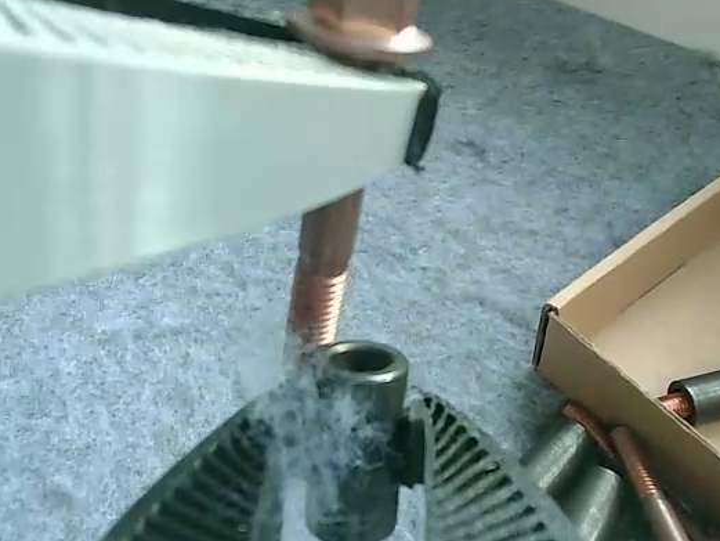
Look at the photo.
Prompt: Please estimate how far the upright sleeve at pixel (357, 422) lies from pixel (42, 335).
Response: 227 millimetres

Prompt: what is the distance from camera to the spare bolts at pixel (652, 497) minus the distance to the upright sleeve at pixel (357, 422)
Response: 91 millimetres

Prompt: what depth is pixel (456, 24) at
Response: 485 millimetres

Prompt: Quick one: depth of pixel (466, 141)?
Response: 371 millimetres

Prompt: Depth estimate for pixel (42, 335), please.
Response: 285 millimetres

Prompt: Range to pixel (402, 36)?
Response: 88 millimetres

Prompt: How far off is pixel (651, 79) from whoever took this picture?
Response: 413 millimetres

